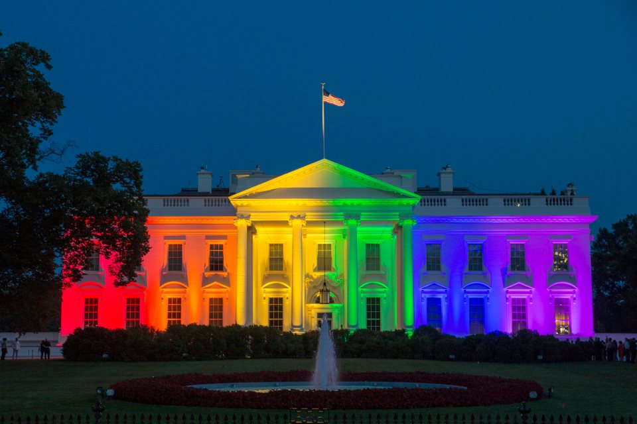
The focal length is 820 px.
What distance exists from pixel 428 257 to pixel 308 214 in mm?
8669

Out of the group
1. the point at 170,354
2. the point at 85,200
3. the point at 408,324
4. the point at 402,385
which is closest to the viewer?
the point at 402,385

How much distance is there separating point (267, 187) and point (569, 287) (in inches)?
776

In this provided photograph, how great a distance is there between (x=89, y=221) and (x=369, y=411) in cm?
1949

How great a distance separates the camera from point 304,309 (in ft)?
157

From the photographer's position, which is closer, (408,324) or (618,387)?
(618,387)

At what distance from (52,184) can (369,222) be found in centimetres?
2076

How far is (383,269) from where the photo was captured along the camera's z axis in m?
49.0

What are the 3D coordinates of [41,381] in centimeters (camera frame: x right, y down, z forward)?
(-928, 568, 2736)

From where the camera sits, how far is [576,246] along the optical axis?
50938 mm

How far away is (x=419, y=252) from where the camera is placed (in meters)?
50.8

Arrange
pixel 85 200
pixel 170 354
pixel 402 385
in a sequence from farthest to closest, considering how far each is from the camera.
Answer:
pixel 170 354 → pixel 85 200 → pixel 402 385

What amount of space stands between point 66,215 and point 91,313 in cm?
1900

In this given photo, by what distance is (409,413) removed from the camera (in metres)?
17.9

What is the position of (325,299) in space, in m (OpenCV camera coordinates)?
(0.40, 5.03, 47.06)

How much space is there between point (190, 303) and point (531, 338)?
21749 millimetres

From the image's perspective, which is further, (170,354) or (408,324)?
(408,324)

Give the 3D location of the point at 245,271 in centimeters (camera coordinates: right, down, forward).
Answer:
(-418, 346, 4703)

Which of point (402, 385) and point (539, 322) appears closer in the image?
point (402, 385)

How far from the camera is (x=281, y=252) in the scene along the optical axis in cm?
4991

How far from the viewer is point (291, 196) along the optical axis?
47156 millimetres

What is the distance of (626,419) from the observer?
1773 centimetres

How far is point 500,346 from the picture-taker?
37.8 metres
